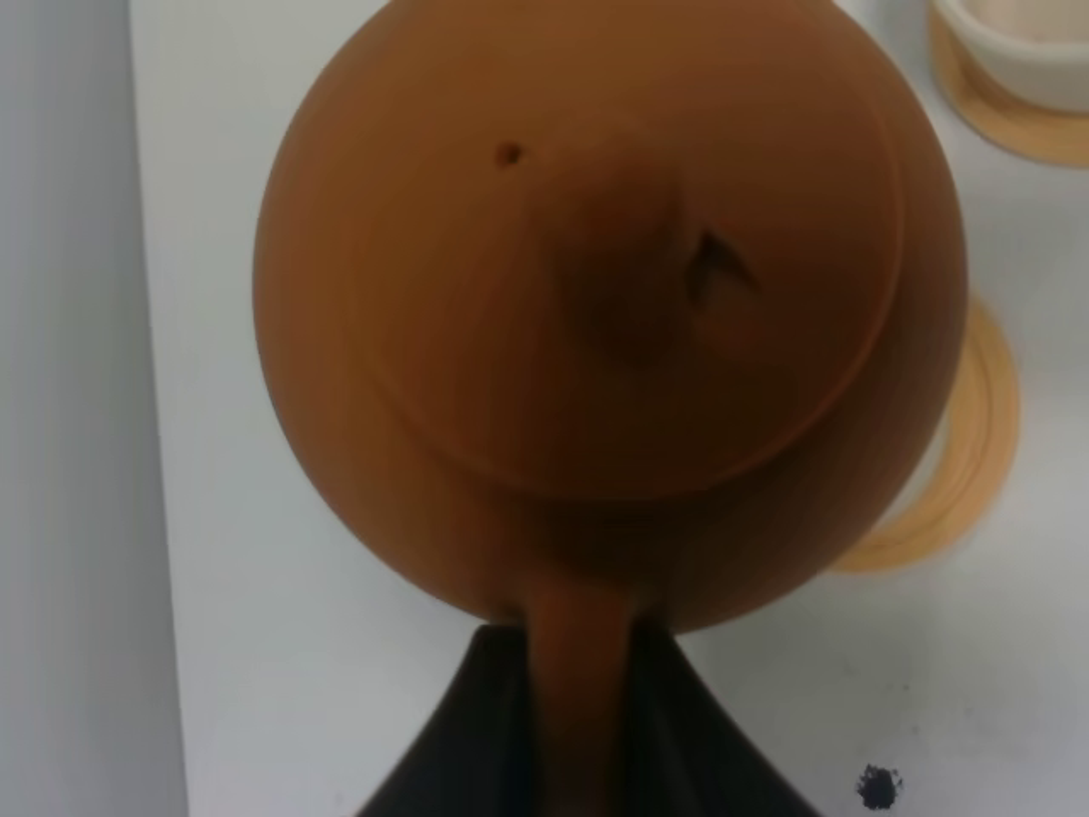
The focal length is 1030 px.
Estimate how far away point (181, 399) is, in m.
0.478
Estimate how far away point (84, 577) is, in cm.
47.1
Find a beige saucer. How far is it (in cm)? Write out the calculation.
Position in the image: (984, 400)
Edges: (896, 567), (1008, 352)
Span in the image = √((1008 − 896)² + (567 − 352)²) = 242 px
Actual span ≈ 5.7 cm
Depth = focal length × actual span ÷ span in the image = 1030 × 5.7 ÷ 242 = 24.3 cm
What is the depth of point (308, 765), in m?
0.406
